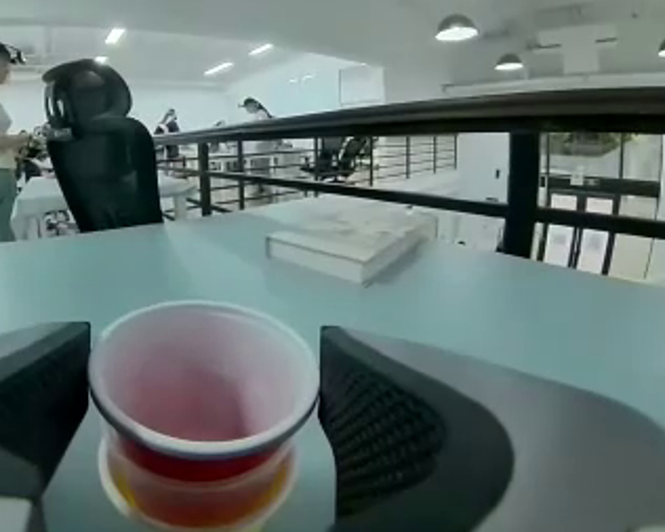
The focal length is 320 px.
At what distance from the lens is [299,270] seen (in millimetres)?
477

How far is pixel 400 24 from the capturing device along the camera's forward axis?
4813 millimetres

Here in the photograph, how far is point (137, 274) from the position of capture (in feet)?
1.35

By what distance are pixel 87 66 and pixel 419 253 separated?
2.587ft

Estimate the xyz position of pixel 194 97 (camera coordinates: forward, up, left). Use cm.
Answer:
(523.3, 327.8, 254.6)

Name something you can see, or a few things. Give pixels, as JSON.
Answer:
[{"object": "red cup", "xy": [205, 400]}]

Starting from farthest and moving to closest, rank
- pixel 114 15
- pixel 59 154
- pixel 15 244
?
pixel 114 15 > pixel 59 154 > pixel 15 244

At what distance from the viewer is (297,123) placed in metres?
0.98

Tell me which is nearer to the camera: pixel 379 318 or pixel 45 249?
pixel 379 318

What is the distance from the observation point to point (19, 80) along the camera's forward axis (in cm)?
342.9

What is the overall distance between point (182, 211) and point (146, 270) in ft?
3.54

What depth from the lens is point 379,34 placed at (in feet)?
14.97

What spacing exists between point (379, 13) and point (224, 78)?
10.435 feet

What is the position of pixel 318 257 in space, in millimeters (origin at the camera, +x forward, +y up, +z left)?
(471, 12, 19)

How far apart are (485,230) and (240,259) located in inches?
316.08

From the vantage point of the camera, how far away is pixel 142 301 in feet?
1.14

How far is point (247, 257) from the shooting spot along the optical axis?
1.700ft

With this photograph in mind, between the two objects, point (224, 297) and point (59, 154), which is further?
point (59, 154)
